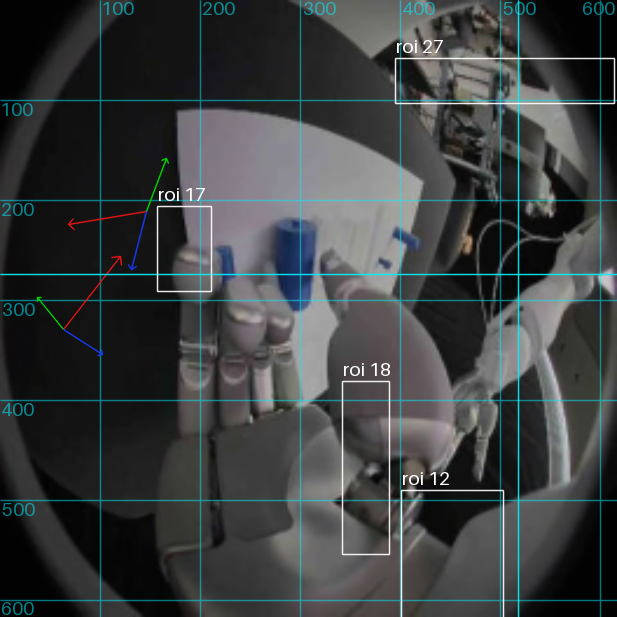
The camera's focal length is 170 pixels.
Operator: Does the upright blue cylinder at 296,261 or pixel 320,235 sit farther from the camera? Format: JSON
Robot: {"value": "pixel 320,235"}
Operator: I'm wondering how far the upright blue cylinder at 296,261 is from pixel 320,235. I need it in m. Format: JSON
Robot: {"value_m": 0.045}
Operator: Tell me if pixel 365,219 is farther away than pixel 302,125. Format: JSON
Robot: {"value": true}
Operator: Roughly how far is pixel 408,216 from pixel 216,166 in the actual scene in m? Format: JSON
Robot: {"value_m": 0.311}
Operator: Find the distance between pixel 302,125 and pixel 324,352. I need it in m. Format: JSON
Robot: {"value_m": 0.253}
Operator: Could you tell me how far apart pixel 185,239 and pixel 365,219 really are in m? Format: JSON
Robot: {"value_m": 0.194}
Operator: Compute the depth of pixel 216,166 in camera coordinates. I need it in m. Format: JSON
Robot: {"value_m": 0.090}
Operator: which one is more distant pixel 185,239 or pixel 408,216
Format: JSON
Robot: {"value": "pixel 408,216"}
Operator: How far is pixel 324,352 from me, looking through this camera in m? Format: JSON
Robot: {"value_m": 0.285}
